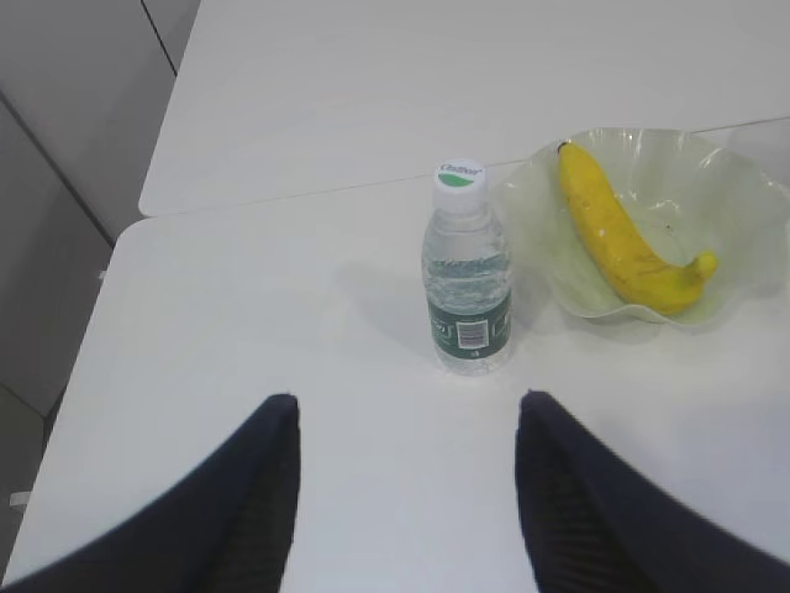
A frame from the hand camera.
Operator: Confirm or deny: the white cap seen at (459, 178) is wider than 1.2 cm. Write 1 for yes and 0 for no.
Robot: 1
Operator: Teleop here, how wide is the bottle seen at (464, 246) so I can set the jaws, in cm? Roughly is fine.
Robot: About 5 cm.
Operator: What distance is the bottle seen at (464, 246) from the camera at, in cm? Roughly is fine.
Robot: About 36 cm.
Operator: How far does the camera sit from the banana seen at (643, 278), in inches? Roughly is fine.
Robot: About 17 in.
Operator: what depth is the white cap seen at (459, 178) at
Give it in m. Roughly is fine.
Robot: About 0.33 m.
